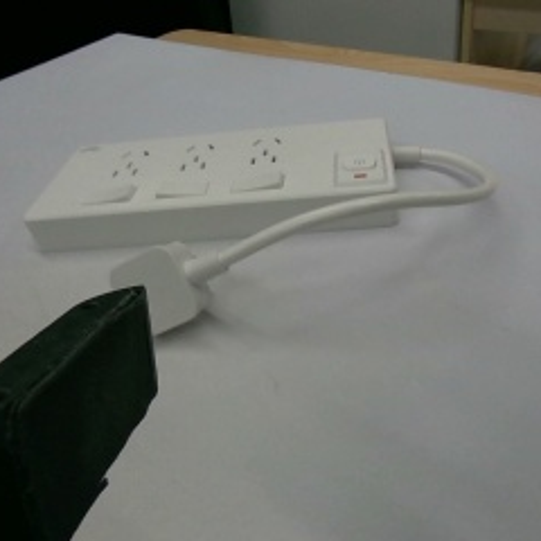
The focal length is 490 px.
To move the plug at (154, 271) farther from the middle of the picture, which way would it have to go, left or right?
left
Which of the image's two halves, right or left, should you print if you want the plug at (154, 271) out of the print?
right
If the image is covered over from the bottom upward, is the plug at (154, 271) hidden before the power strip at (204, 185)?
yes
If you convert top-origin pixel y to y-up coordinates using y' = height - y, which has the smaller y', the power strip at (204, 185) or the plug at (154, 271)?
the plug
